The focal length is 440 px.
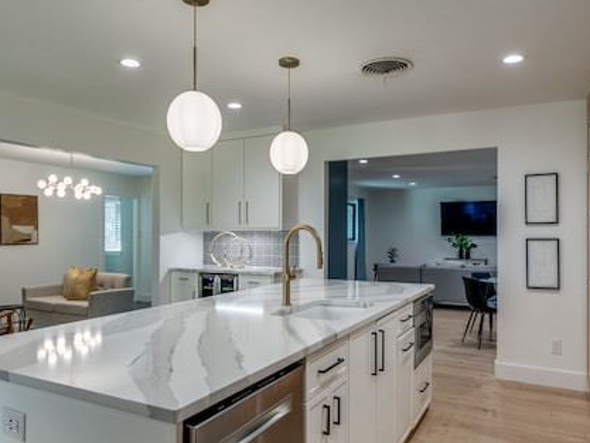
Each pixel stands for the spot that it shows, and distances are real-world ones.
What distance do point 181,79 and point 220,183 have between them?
5.91 feet

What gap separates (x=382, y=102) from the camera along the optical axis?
386cm

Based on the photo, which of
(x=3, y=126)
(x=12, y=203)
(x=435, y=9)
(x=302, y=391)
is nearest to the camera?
(x=302, y=391)

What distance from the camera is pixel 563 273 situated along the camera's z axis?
12.0 ft

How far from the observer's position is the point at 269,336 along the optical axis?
5.53 ft

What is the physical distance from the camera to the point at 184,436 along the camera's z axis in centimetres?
103

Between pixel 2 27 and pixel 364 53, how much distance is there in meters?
2.06

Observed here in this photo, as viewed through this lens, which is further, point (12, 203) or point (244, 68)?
point (12, 203)

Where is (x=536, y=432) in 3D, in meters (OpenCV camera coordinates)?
(1.61, 1.40, 2.84)

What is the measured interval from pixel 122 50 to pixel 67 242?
18.4 ft

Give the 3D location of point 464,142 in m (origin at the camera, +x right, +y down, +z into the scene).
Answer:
(1.60, -0.74, 4.10)

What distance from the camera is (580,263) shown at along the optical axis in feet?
11.8

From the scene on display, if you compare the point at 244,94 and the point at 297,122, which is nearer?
the point at 244,94

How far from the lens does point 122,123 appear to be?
180 inches

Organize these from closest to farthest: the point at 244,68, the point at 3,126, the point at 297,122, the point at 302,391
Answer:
the point at 302,391 → the point at 244,68 → the point at 3,126 → the point at 297,122

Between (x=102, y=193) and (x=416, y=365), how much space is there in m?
6.68

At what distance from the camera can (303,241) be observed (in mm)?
4883

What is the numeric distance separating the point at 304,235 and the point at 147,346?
336 centimetres

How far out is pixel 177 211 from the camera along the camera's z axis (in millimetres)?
5233

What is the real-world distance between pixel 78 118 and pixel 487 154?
4.59 m

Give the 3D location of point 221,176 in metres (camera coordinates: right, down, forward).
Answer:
(-0.81, -0.50, 5.01)

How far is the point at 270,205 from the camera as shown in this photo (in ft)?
15.4

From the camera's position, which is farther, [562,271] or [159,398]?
[562,271]
